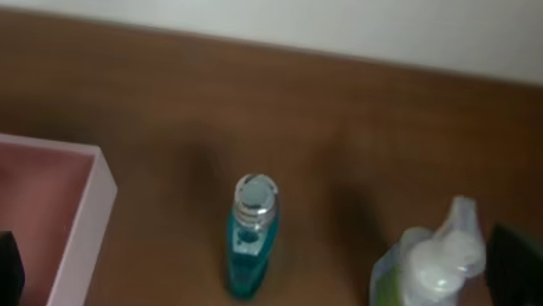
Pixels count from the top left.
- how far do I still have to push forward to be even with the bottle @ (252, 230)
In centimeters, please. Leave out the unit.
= 18.9
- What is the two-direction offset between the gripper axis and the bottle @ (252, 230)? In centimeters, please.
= 0.9 right and 16.1 down
